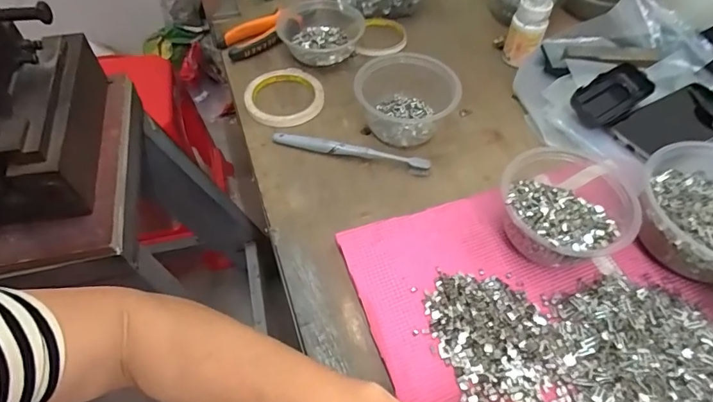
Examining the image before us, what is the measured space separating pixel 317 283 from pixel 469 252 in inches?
5.77

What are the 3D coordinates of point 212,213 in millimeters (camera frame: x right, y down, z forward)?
(-294, 26, 921)

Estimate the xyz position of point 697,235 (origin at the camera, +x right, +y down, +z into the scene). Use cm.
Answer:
(29.5, 3.0, 38.9)

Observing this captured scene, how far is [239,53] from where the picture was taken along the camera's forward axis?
604 millimetres

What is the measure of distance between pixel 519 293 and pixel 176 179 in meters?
0.627

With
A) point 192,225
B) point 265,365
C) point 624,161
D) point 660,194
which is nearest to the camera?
point 265,365

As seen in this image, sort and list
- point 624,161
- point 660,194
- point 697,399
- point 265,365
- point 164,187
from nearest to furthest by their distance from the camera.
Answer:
point 265,365 → point 697,399 → point 660,194 → point 624,161 → point 164,187

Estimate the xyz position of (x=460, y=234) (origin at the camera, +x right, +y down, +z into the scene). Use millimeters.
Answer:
(102, 32, 442)

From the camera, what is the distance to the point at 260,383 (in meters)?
0.299

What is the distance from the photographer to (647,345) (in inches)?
14.23

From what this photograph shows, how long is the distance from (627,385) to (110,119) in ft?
2.070

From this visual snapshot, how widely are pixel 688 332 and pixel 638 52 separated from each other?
398mm

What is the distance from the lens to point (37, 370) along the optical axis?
25.5cm

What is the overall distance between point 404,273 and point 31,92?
1.456ft

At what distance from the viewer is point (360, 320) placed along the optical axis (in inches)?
15.67

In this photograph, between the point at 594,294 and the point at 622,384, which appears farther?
the point at 594,294

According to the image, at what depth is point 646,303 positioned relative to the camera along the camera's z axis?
384 millimetres

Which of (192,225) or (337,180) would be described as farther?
(192,225)

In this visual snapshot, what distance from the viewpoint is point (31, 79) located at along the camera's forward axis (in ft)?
1.582

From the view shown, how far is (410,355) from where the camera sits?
0.372 metres

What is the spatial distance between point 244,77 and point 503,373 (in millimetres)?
460

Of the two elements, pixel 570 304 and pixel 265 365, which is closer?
pixel 265 365

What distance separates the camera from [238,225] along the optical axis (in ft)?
3.225
